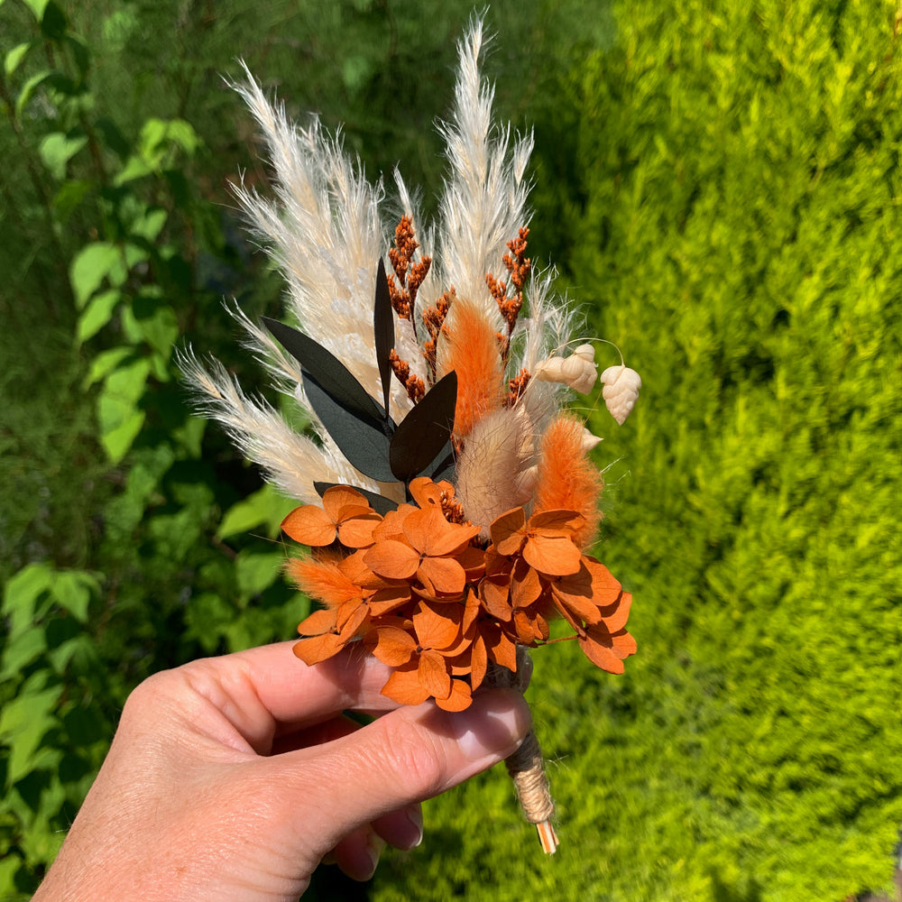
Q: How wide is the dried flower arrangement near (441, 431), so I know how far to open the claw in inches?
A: Roughly 3.5in
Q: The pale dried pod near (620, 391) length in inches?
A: Roughly 0.5in
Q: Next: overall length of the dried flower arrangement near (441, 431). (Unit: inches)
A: Roughly 6.8in
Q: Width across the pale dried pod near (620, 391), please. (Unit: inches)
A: Roughly 0.3in
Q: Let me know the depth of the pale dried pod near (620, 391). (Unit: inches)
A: Roughly 7.0in
